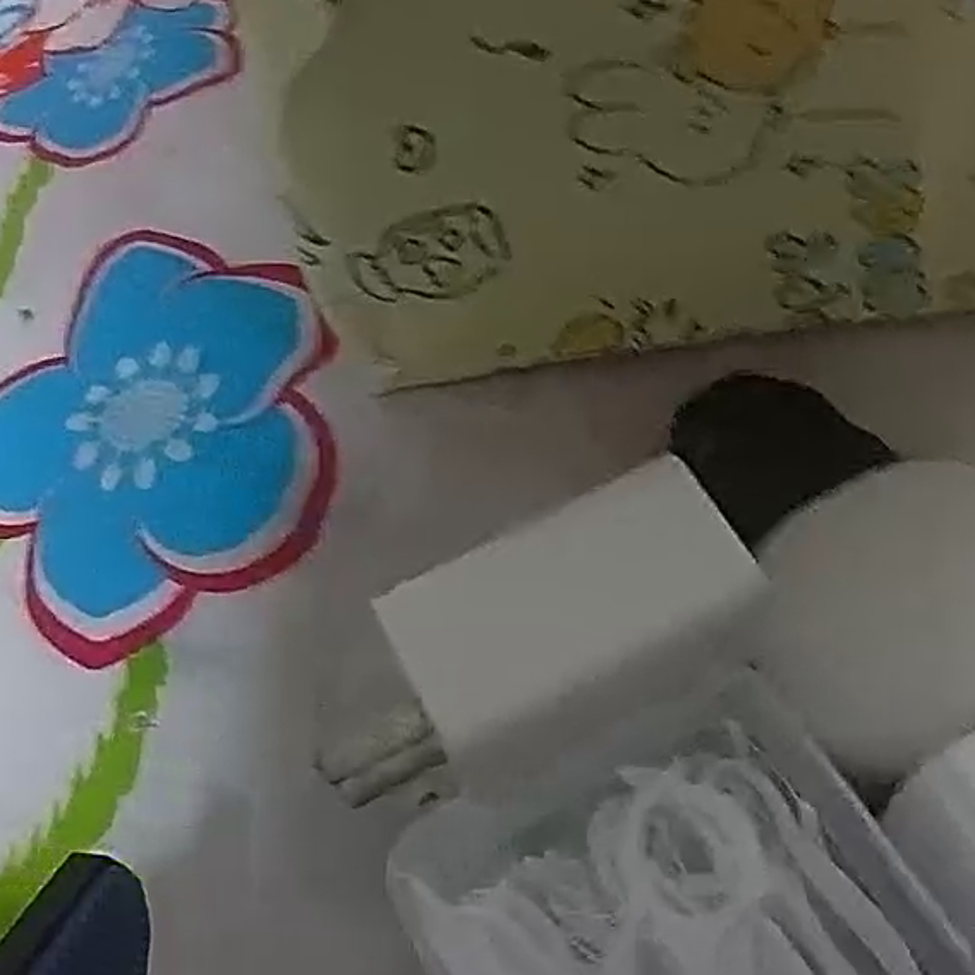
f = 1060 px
Question: At what distance from the camera does the black cap near <764, 443> appear?
Answer: 17.8 cm.

Question: Quick check: width of the white charger block near <593, 613>?
Answer: 2.7 cm.

Question: In the real world, how long is the white charger block near <593, 613>?
Answer: 4.5 cm.

